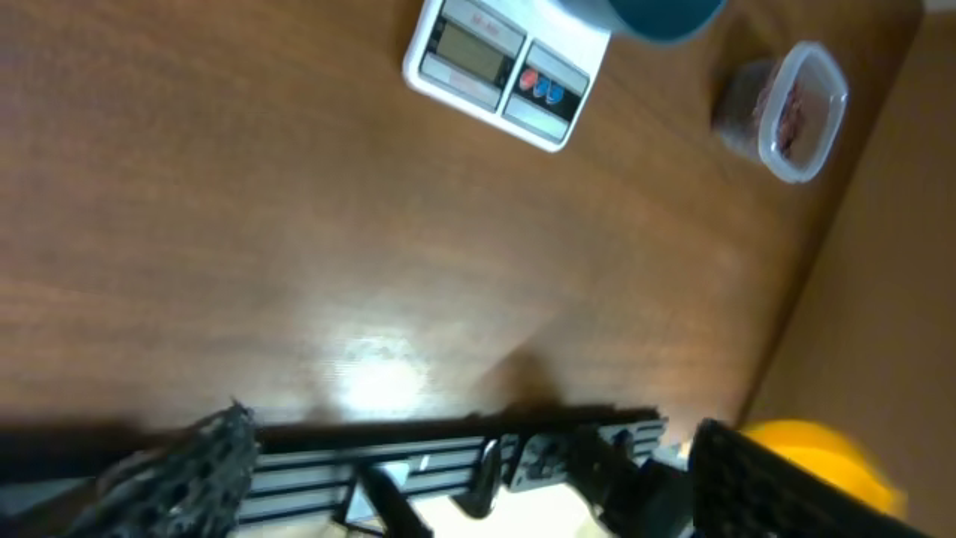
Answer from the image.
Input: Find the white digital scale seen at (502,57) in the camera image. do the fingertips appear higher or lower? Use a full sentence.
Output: The fingertips are lower in the camera image.
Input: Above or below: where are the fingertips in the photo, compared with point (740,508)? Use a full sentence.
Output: The fingertips appear above point (740,508) in the photo.
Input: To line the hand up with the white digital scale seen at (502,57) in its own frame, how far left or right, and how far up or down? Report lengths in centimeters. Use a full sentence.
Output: In the gripper's own frame, pointing the fingers straight at the white digital scale seen at (502,57) calls for a shift of 1.6 centimeters right and 5.7 centimeters up.
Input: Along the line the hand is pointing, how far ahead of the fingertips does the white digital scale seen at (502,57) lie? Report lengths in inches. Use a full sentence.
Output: Depth-wise, along the approach, the white digital scale seen at (502,57) lies in front of the fingers by 11.4 inches.
